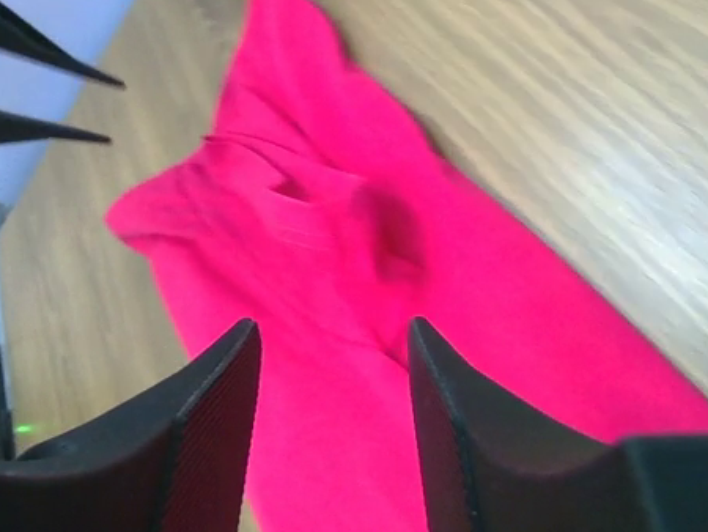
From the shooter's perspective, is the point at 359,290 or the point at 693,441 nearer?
the point at 693,441

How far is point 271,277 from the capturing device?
339 mm

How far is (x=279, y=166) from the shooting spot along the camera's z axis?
336mm

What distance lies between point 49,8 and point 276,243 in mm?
411

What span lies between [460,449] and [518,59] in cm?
24.0

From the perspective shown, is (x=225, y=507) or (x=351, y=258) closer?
(x=225, y=507)

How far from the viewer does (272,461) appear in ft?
1.035

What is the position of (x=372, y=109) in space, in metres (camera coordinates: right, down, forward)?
(0.009, -0.080, 0.315)

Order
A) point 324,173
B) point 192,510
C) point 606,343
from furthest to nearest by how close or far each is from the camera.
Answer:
point 324,173, point 606,343, point 192,510

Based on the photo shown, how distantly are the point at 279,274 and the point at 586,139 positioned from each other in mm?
168

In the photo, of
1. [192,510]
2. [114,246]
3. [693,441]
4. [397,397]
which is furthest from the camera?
[114,246]

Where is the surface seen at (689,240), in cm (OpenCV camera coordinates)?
(11.8, -0.9, 21.7)

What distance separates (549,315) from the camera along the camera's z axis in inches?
9.27

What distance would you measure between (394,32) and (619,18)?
0.123 metres

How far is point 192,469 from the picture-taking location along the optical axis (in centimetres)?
8.6

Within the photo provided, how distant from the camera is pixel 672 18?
0.234 metres

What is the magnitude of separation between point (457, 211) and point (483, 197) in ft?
0.042

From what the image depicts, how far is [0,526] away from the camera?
0.047 metres

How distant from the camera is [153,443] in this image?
7.8cm

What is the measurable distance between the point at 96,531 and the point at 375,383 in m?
0.229

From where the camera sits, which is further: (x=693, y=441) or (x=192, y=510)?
(x=192, y=510)

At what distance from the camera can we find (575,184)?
0.815 feet

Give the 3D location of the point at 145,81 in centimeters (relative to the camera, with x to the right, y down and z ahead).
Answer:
(-17.5, -15.5, 51.6)
